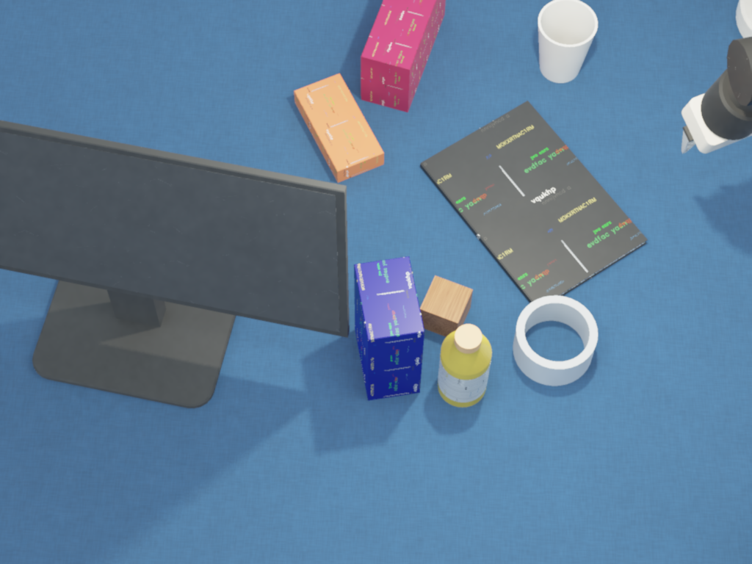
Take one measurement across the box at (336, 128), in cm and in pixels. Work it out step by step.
Actual span ≈ 6.9 cm
Edges: (315, 140), (362, 115)
Apparent span = √((362 − 315)² + (140 − 115)²) = 53 px
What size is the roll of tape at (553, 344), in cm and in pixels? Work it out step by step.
Actual span ≈ 10.3 cm
Edges: (544, 383), (565, 298)
Apparent span = √((565 − 544)² + (383 − 298)²) = 88 px
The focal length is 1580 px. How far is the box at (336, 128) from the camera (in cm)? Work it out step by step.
Depth = focal length × actual span ÷ apparent span = 1580 × 6.9 ÷ 53 = 205.7 cm
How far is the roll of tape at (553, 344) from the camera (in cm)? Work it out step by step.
Depth = focal length × actual span ÷ apparent span = 1580 × 10.3 ÷ 88 = 184.9 cm
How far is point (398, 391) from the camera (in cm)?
184.0
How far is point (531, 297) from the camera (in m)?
1.902
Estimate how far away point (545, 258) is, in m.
1.926
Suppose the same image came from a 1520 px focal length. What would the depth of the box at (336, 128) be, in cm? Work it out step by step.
Depth = focal length × actual span ÷ apparent span = 1520 × 6.9 ÷ 53 = 197.9 cm
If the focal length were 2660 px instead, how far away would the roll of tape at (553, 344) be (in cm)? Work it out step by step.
Depth = focal length × actual span ÷ apparent span = 2660 × 10.3 ÷ 88 = 311.3 cm
